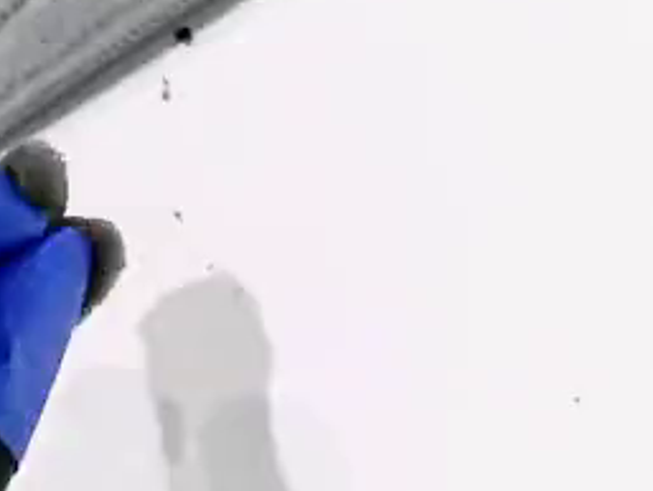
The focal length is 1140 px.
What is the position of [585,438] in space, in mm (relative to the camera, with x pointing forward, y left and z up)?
(134, -28, -21)

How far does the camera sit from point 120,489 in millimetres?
161

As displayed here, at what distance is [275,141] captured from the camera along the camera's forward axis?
0.528 ft

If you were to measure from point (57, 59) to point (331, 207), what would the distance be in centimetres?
5.7

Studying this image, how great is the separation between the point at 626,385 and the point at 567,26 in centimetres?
4.3

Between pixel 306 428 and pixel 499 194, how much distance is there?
0.125 ft

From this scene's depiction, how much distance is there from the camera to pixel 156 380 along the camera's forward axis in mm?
162

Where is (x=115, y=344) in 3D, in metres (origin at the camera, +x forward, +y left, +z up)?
(0.167, 0.031, -0.015)

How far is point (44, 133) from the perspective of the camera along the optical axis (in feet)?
0.602

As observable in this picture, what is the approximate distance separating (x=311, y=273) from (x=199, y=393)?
0.023m

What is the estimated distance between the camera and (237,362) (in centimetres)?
15.7

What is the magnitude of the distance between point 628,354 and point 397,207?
0.033m

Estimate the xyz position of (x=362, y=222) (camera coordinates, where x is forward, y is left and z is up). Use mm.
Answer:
(152, -5, 3)

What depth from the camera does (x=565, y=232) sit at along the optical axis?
0.139m

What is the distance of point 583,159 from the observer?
140 mm

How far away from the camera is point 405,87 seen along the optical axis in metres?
0.153

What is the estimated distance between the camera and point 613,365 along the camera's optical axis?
0.134 m
